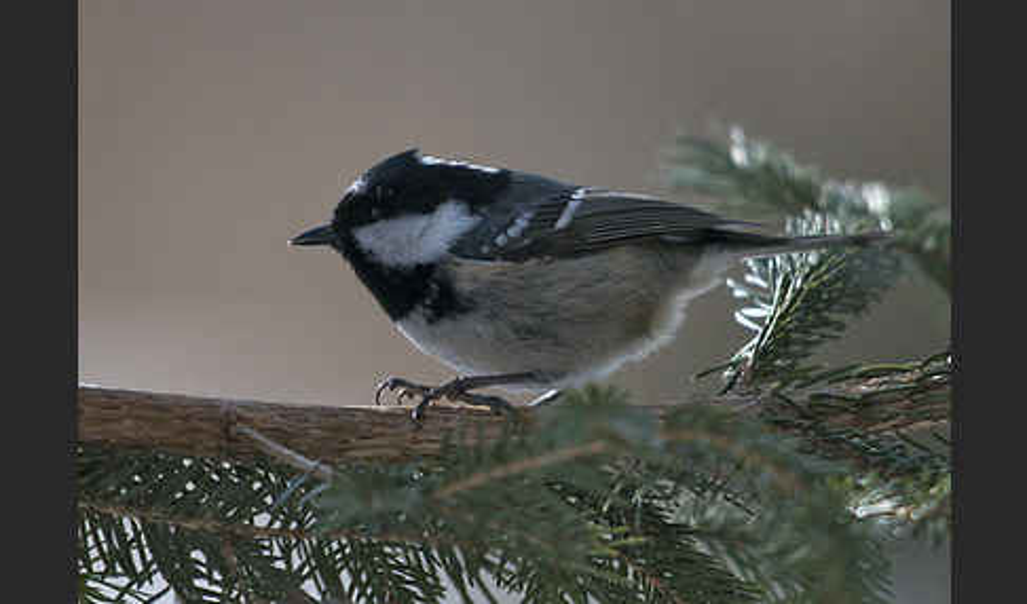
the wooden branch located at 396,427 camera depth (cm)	23.2
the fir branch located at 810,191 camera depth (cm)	29.3
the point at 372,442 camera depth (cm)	22.9
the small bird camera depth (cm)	28.5
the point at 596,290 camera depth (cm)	28.7
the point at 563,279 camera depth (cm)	28.6
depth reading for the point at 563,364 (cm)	28.3
